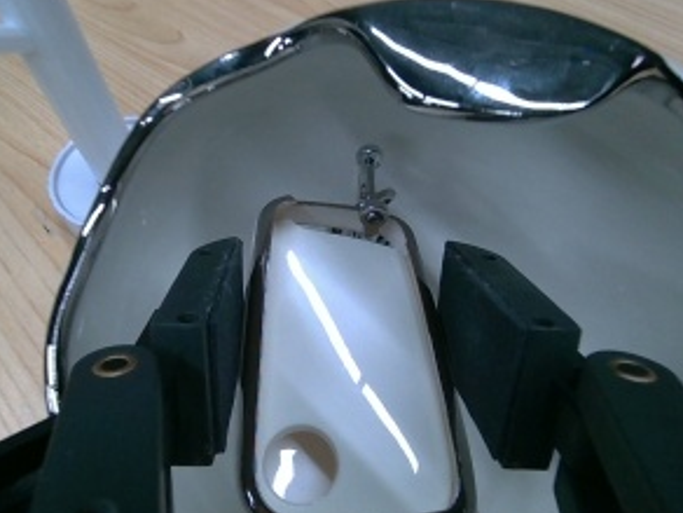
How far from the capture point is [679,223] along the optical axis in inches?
3.87

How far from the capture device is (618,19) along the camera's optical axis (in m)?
0.261

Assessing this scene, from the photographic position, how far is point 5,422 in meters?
0.165

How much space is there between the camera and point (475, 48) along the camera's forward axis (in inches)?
3.14

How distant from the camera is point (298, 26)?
0.092 m

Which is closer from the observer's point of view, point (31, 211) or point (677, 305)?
point (677, 305)

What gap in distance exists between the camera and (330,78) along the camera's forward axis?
0.299 ft

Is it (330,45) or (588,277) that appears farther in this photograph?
(588,277)

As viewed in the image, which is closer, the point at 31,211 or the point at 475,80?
the point at 475,80

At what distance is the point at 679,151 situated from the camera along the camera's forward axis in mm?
91

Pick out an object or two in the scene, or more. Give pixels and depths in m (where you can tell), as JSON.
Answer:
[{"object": "small chrome-rimmed white plate", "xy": [349, 371]}, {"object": "shiny chrome bowl", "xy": [534, 64], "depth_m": 0.078}]

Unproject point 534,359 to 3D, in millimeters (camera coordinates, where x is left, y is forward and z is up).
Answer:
(-26, 72, -14)

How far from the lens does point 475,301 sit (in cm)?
8.7

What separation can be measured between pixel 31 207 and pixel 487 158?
0.191 metres

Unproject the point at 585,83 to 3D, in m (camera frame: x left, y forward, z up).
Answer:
(-0.035, 0.077, 0.025)

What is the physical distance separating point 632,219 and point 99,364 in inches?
3.98

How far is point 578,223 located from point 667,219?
1.9 centimetres
